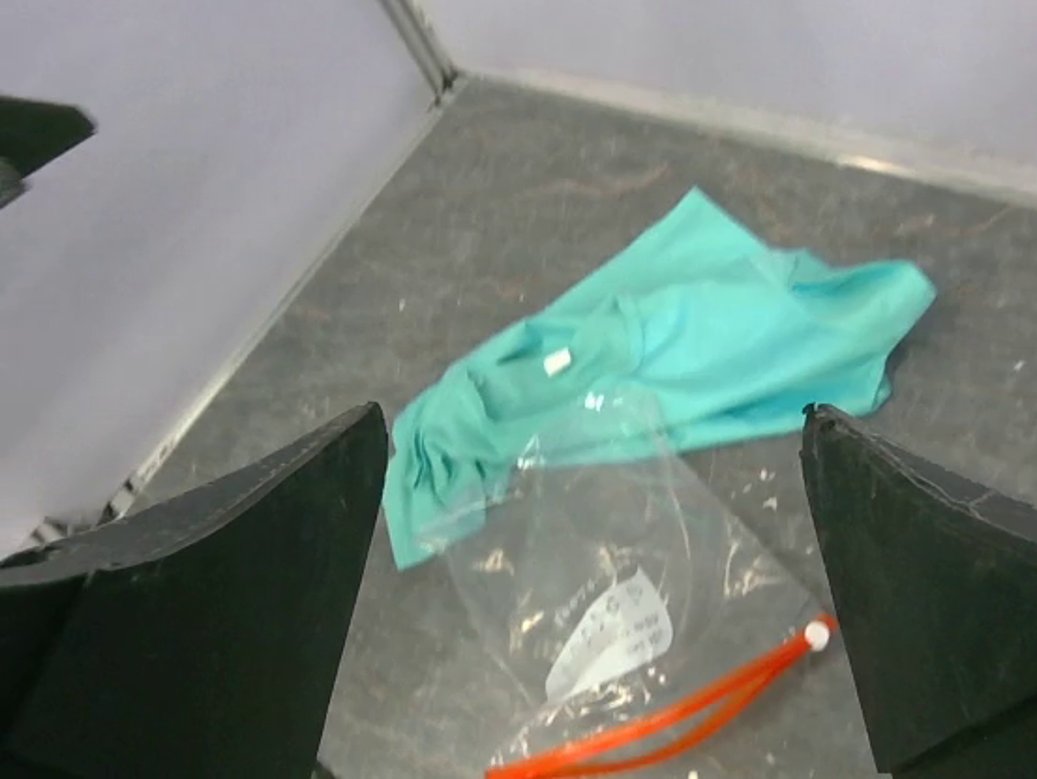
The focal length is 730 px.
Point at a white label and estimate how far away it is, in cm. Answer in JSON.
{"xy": [623, 629], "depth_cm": 56.4}
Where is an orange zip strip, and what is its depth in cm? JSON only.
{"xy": [747, 680], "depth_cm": 50.9}
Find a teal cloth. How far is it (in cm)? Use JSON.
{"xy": [743, 333], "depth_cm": 63.6}
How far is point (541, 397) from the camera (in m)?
0.662
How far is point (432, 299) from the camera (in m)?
0.800
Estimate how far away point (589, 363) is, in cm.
66.3
